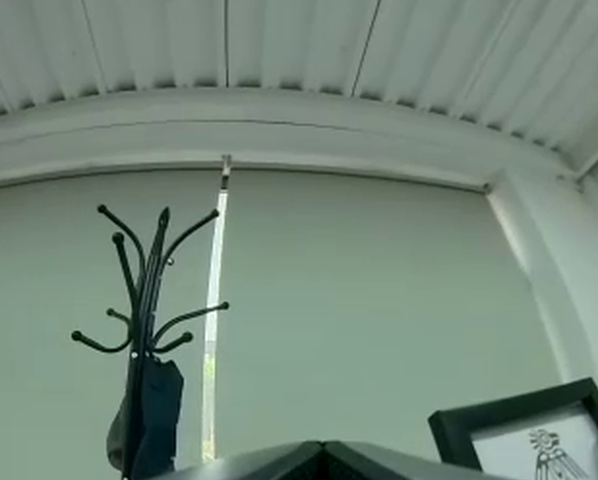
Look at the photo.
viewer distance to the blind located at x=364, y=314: 3.9 ft
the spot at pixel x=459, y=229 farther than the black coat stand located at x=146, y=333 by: 3.4 ft
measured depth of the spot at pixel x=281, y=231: 4.6 ft
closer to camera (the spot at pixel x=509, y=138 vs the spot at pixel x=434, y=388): the spot at pixel x=434, y=388
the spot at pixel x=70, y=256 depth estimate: 4.0 ft
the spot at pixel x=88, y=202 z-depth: 4.6 ft
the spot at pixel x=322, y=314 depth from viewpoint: 3.8 ft
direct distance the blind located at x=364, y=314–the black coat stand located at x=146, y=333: 2.9 ft
